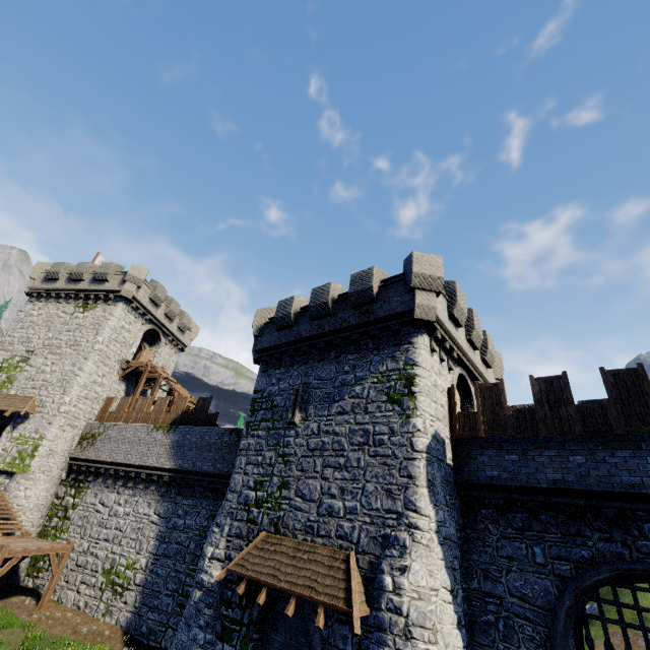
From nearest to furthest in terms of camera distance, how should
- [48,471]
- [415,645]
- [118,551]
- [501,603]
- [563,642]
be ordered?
1. [415,645]
2. [563,642]
3. [501,603]
4. [118,551]
5. [48,471]

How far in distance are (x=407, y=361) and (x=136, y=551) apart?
61.2ft

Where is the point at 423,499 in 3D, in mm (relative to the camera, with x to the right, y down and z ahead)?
(3075, 5464, 10195)

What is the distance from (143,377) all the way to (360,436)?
72.3 ft

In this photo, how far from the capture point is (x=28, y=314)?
93.0ft

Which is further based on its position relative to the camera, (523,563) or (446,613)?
(523,563)

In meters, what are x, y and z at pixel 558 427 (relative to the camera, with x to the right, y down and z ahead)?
(7.87, 3.44, 10.97)

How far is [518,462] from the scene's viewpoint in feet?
37.3

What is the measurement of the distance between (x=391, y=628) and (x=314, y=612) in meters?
3.01

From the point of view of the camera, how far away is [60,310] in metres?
28.1

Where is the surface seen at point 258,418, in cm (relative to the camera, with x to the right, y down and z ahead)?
(-339, 479, 1656)

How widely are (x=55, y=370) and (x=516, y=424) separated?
100ft

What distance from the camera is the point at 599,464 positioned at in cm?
1008

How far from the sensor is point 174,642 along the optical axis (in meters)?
12.7

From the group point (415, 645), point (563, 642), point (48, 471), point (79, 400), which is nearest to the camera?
point (415, 645)

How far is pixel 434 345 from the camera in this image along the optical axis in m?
13.3

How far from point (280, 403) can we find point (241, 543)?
5948 mm

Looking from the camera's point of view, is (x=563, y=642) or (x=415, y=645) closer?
(x=415, y=645)

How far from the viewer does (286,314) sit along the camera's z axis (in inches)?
698

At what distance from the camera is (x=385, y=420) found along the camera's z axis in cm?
1216

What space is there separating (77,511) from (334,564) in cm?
2033

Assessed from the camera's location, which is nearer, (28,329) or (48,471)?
(48,471)

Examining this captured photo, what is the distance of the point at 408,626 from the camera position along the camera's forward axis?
27.8ft
